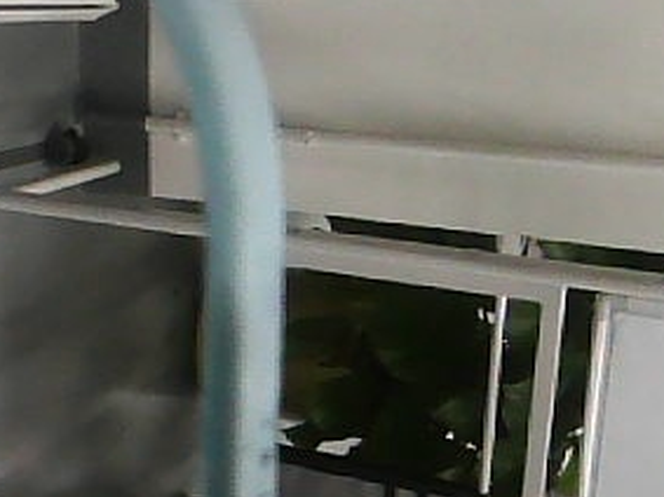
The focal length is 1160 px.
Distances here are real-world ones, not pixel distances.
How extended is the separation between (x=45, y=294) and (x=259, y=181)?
5.115 ft

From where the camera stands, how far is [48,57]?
1.519 metres

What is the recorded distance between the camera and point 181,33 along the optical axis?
0.282 ft

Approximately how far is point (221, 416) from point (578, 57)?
4.523 feet

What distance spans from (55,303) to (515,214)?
0.653 meters

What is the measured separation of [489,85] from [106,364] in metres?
0.735

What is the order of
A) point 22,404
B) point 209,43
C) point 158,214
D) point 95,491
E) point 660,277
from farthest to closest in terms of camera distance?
point 95,491 → point 22,404 → point 158,214 → point 660,277 → point 209,43

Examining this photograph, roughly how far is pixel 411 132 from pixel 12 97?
0.514 meters

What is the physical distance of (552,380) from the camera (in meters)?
1.203

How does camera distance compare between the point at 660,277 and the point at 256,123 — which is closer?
the point at 256,123

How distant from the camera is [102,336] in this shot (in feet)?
5.743

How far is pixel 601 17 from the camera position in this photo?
1.396 meters

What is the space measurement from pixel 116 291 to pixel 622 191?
0.781 meters

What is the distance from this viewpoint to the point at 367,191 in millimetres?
1512

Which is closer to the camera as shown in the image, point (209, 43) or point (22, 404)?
point (209, 43)

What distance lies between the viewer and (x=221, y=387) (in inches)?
3.44

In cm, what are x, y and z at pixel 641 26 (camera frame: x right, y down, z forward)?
(35.4, -25.5, 138.5)

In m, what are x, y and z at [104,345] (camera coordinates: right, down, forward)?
(-0.353, 0.151, 1.761)

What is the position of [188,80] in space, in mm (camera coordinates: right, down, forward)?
(-11, -12, 84)

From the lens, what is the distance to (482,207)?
147.0 centimetres

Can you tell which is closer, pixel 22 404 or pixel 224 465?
pixel 224 465

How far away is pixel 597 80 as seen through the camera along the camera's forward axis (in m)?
1.411

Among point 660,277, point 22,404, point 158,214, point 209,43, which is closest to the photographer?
point 209,43
